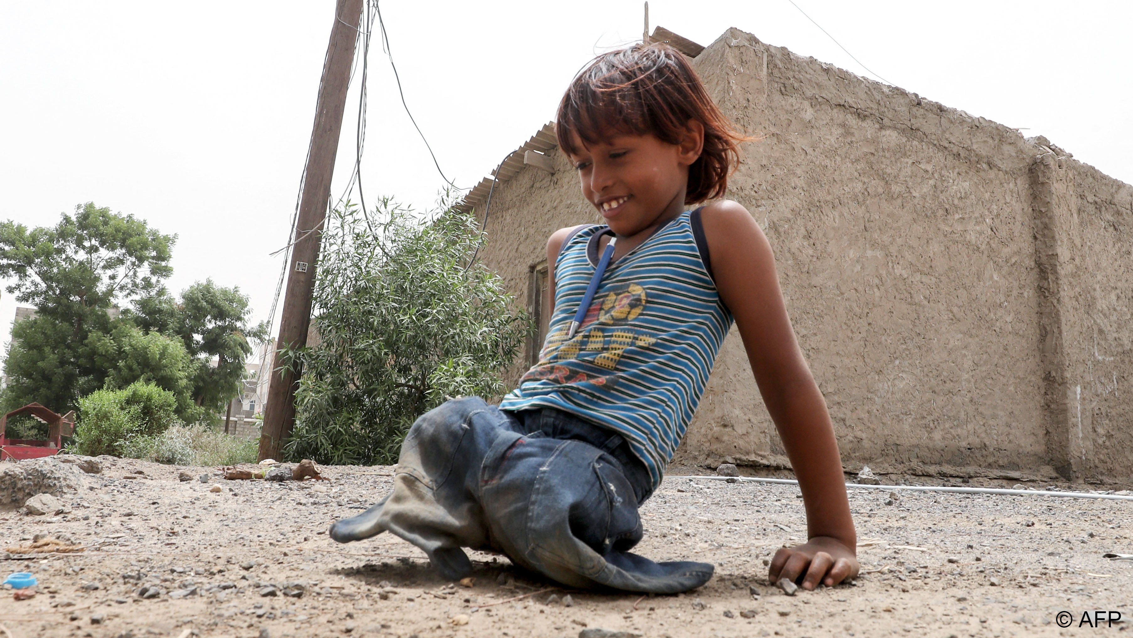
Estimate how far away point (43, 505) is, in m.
2.357
